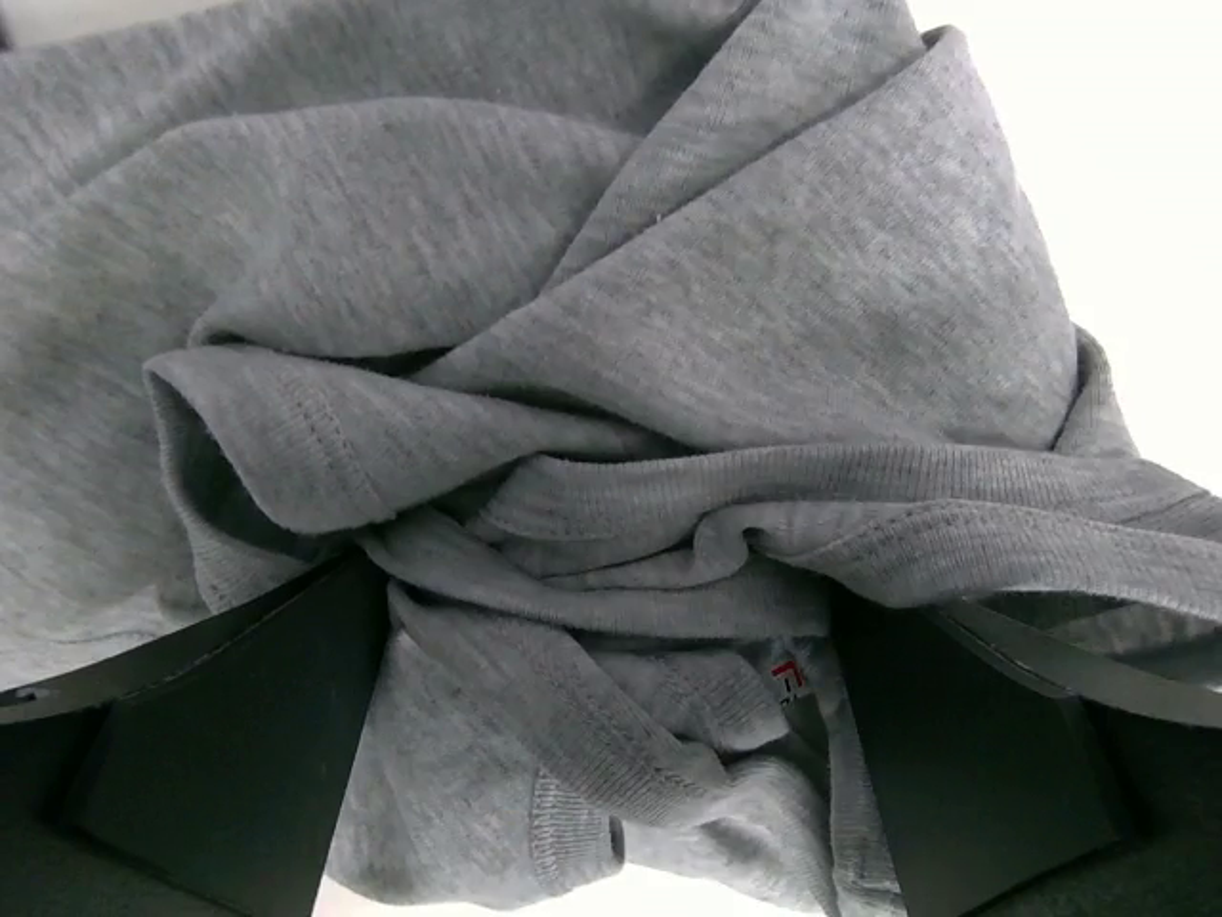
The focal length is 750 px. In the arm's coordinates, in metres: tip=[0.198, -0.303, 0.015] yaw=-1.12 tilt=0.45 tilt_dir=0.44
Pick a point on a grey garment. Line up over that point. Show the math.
Grey garment: pixel (642, 319)
Spot straight below the gripper: (606, 556)
Error right in the image ≈ 0.005 m
Error up in the image ≈ 0.056 m
Image right, in the arm's axes = (cos(yaw), sin(yaw)) = (cos(-1.12), sin(-1.12)) = (0.436, -0.900)
Image up, in the arm's axes = (-sin(yaw), cos(yaw)) = (0.900, 0.436)
Move = error right × image right + error up × image up = 0.005 × (0.436, -0.900) + 0.056 × (0.900, 0.436) = (0.053, 0.020) m
New position = tip + move = (0.198, -0.303) + (0.053, 0.020) = (0.251, -0.283) m
Distance to move = √(0.053² + 0.020²) = 0.057 m
Lined up to begin with (within 0.02 m)? 0.057 ≥ 0.02, so no
